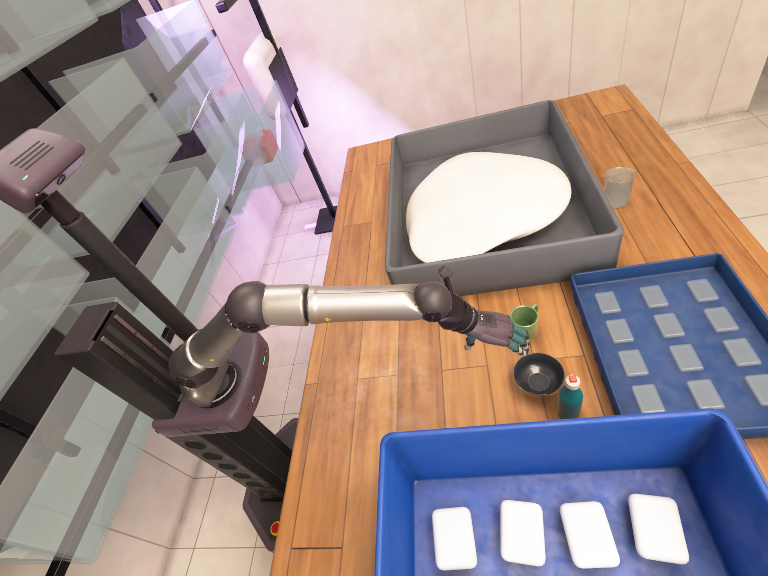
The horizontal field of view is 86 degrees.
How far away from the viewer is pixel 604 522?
0.823 meters

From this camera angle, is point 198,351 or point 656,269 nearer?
point 198,351

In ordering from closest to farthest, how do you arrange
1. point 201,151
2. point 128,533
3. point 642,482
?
point 642,482 < point 128,533 < point 201,151

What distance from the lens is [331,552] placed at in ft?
3.196

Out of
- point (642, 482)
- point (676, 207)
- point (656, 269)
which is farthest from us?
point (676, 207)

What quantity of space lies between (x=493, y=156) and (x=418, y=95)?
1295 millimetres

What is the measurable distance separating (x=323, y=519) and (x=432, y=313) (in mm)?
636

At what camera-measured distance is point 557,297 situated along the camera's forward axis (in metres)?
1.277

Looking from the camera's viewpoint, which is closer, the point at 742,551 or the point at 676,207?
the point at 742,551

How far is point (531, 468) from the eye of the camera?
0.935m

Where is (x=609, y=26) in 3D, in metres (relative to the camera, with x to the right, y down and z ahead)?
(1.333, -1.546, 2.454)

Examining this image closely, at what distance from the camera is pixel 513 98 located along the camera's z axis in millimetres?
2785

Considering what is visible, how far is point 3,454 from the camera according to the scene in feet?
3.777

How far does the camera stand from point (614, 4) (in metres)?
2.372

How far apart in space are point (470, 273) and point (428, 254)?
17.5 centimetres

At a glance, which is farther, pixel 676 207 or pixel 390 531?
pixel 676 207

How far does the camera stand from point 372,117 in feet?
9.576

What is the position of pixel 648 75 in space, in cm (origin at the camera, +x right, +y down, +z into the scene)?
(168.6, -135.5, 264.6)

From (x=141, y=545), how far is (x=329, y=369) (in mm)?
1220

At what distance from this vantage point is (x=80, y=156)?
0.843 metres

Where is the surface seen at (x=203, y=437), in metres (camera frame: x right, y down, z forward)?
(-0.516, 0.428, 1.188)

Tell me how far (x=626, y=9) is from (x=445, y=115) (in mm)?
1161

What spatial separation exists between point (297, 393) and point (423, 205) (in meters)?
1.235
